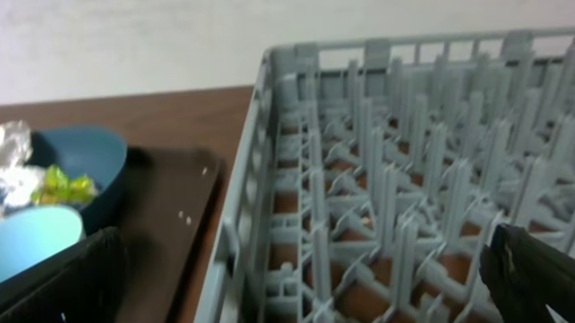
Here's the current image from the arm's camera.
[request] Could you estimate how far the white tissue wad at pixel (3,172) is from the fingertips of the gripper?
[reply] The gap is 43 cm.
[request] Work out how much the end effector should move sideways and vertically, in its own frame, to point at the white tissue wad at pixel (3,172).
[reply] It's 31 cm to the left and 13 cm down in the gripper's frame.
